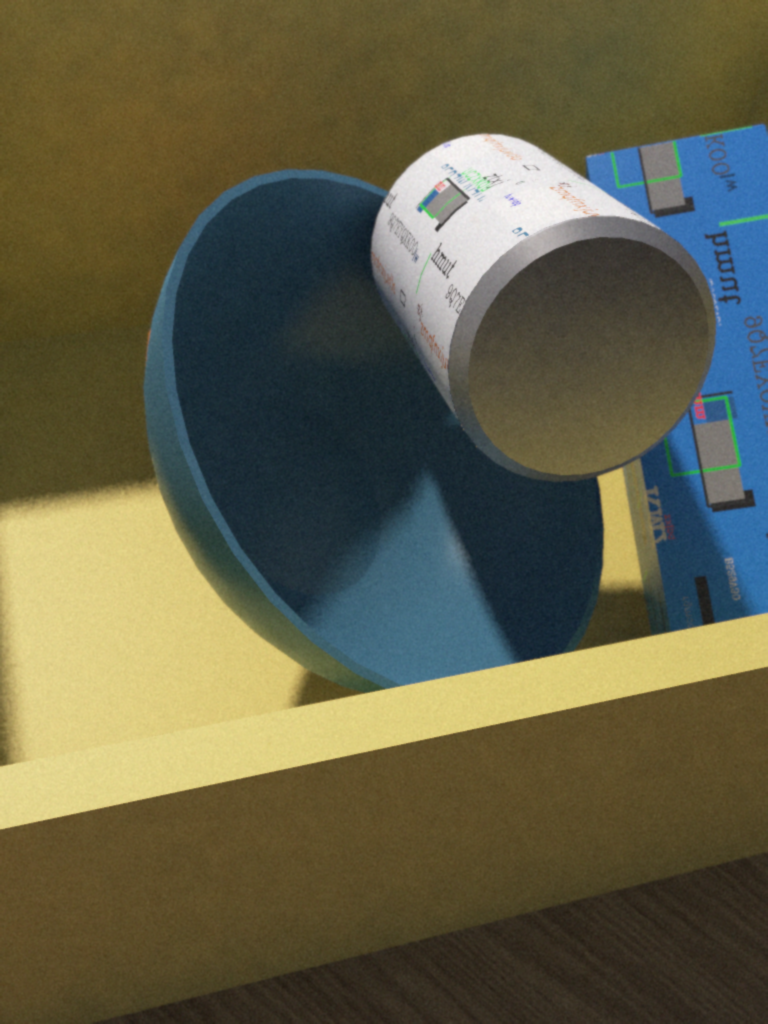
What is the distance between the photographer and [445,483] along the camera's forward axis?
43.1 cm

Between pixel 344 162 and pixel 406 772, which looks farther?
pixel 344 162

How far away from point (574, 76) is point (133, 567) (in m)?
0.265

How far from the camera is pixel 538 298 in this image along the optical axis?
0.979 feet

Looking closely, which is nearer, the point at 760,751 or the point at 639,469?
the point at 760,751

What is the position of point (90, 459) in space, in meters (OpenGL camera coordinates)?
(-0.120, 0.022, -0.488)

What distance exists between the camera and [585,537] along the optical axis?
1.329 ft

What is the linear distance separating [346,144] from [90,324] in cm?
13.9

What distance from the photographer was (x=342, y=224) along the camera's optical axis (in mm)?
395

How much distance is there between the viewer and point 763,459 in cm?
39.1

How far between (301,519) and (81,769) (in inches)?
6.57

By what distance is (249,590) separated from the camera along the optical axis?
0.992 feet

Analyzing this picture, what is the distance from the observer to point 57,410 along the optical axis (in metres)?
0.501

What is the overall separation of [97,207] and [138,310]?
6.1 centimetres

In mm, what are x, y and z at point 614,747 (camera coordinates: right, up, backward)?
(56, -57, -287)

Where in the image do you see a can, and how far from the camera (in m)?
(542,307), 0.300 m

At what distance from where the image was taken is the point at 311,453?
16.10 inches

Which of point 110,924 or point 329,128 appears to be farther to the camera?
point 329,128
